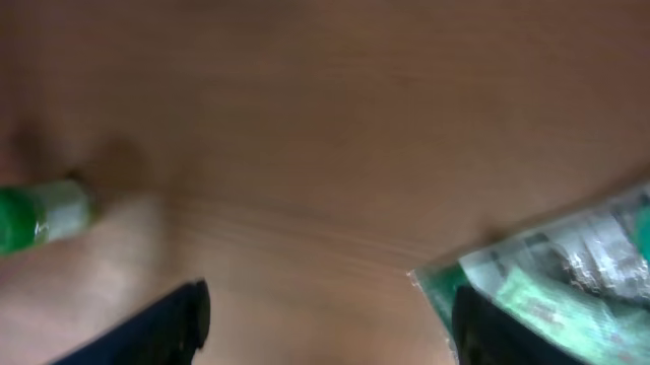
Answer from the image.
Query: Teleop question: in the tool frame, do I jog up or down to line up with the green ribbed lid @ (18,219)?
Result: down
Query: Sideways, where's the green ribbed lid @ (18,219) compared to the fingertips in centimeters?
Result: left 29.1 cm
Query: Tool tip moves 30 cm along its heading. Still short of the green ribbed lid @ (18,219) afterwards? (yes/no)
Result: no
